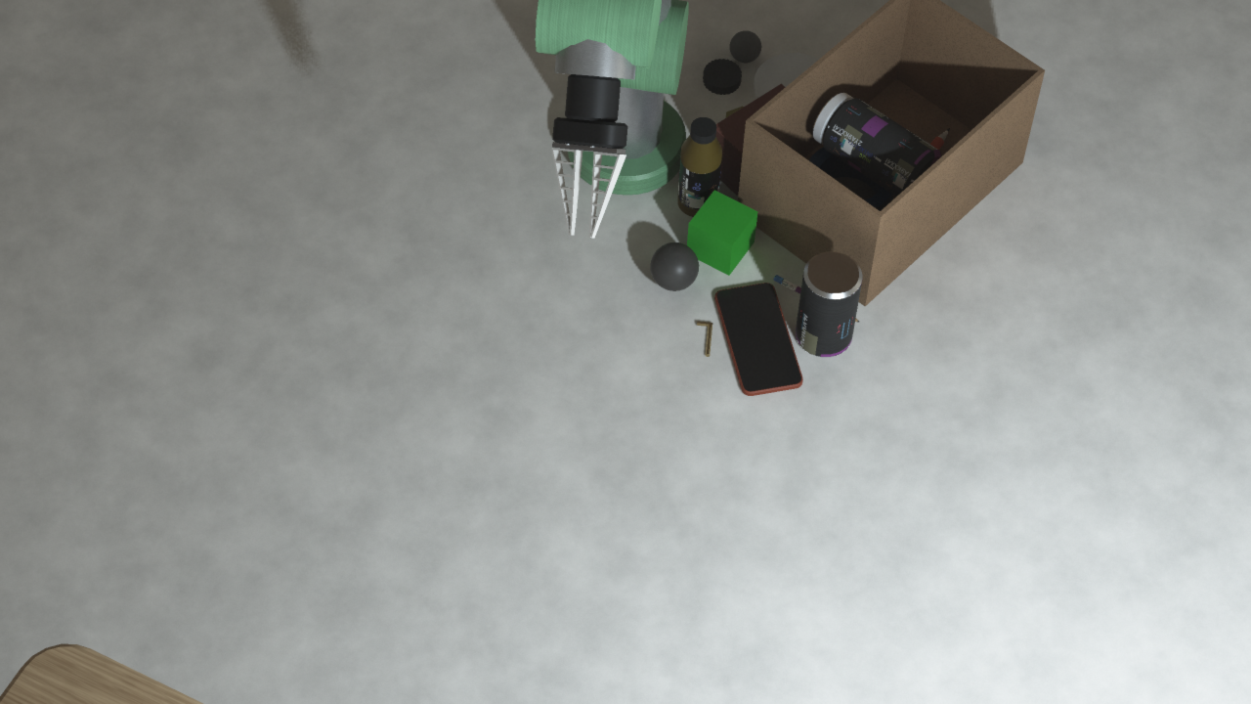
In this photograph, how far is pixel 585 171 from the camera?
3.135 metres

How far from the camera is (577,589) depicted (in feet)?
9.294

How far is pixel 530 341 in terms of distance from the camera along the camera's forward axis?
301.8cm

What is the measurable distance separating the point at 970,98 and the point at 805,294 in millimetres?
399

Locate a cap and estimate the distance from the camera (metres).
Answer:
(722, 76), 3.239 metres

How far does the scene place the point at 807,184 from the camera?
2985mm

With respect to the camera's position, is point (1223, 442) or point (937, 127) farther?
point (937, 127)

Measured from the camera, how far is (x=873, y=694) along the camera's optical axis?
277.0 cm

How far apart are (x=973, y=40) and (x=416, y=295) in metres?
0.723

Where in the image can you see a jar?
(873, 143)

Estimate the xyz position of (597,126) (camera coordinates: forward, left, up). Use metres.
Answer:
(2.710, 0.029, 0.233)

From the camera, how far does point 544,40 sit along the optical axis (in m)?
2.702

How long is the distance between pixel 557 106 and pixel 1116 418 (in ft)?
2.564

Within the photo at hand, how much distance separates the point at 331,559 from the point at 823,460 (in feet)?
1.828

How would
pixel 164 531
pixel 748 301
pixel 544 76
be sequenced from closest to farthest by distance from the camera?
pixel 164 531, pixel 748 301, pixel 544 76

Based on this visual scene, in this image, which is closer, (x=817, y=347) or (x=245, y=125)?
(x=817, y=347)

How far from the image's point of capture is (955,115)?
3220 millimetres

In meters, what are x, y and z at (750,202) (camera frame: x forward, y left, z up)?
(3.099, -0.147, 0.176)

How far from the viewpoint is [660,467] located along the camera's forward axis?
9.595ft
